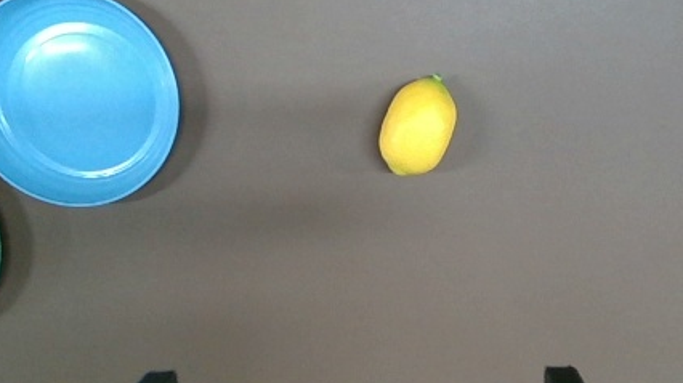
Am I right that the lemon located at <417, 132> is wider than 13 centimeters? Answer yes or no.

No

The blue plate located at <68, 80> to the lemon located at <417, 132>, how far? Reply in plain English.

A straight line from the blue plate located at <68, 80> to the lemon located at <417, 132> would be 32.8 centimeters long.

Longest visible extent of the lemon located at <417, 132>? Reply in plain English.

At full length, the lemon located at <417, 132> measures close to 9.0 centimeters.

